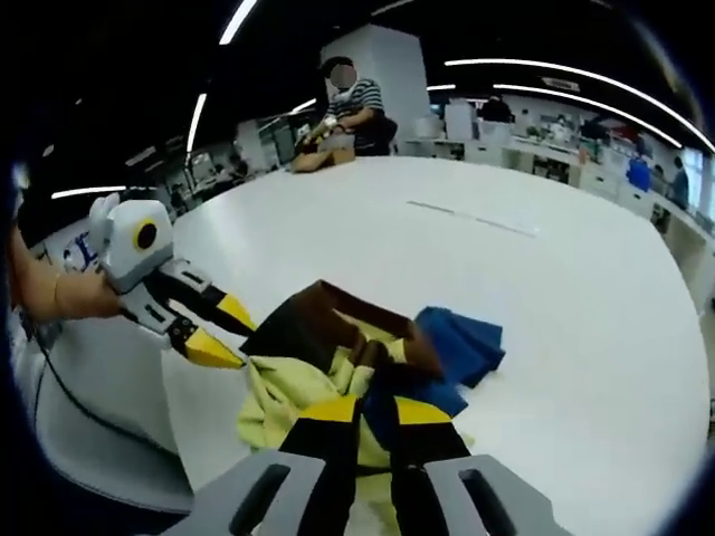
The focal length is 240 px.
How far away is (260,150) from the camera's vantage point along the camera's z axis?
4466mm

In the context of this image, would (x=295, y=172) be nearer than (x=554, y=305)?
No

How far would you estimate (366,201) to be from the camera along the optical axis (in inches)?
21.86

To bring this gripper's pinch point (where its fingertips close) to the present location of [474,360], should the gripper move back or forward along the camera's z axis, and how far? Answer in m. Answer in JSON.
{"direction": "forward", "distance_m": 0.043}

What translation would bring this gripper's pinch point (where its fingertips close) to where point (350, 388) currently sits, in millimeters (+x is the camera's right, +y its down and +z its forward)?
(-23, 6, 5)

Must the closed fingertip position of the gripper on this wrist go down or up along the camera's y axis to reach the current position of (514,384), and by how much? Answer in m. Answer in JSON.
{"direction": "down", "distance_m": 0.026}

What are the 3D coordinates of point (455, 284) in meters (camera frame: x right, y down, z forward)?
(0.102, -0.002, 0.269)

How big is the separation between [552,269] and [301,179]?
1064 millimetres

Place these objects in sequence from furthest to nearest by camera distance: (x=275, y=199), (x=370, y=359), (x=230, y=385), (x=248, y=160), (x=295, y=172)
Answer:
1. (x=248, y=160)
2. (x=295, y=172)
3. (x=275, y=199)
4. (x=230, y=385)
5. (x=370, y=359)

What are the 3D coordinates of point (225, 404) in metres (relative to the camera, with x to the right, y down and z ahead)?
(-0.140, 0.115, 0.178)

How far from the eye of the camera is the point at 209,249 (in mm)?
515

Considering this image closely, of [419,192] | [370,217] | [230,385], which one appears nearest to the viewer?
[230,385]

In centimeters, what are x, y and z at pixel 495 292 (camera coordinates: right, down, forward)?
(14.6, 0.7, 24.8)

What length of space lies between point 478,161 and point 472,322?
2314 mm

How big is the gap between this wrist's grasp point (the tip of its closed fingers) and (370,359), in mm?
20

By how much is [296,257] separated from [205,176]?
5.451m

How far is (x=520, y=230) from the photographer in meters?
0.357

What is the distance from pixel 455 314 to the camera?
21.6 cm

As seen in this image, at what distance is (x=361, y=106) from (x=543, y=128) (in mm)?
4406

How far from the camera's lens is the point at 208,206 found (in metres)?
1.133

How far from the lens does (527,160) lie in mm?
2920

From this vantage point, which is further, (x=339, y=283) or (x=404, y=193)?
(x=404, y=193)

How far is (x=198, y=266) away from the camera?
1.461ft

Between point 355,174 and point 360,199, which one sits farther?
point 355,174

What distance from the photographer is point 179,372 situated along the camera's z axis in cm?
21.5

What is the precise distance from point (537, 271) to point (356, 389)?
0.928 feet

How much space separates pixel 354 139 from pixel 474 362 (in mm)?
1531
